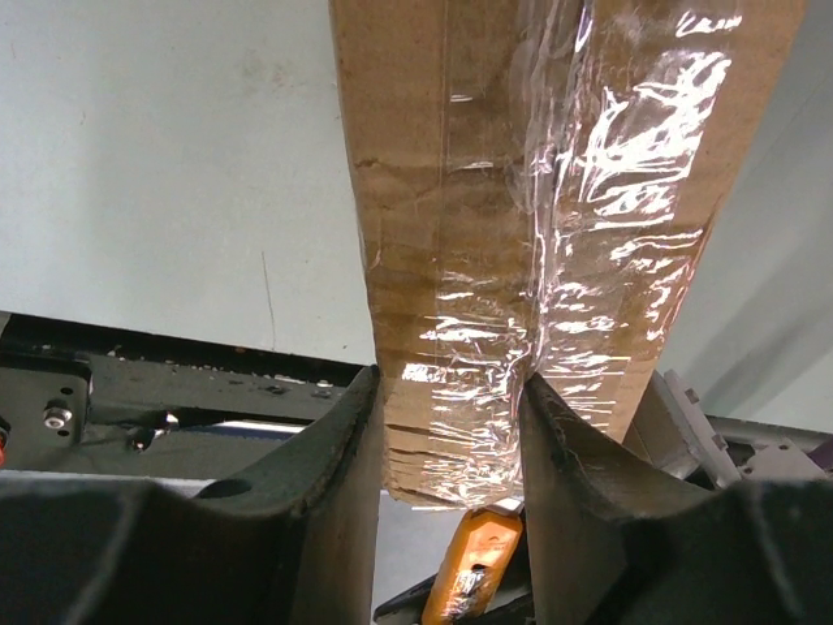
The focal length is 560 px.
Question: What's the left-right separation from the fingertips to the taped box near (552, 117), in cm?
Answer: Laterally, the taped box near (552, 117) lies away from the gripper tips by 1.8 centimeters to the right.

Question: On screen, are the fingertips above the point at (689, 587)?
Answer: Yes.

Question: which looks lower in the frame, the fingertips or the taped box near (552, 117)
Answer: The fingertips are lower in the frame.

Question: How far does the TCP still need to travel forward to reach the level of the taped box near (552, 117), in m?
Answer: For the fingertips to be even with the taped box near (552, 117), the arm must advance 0.011 meters.

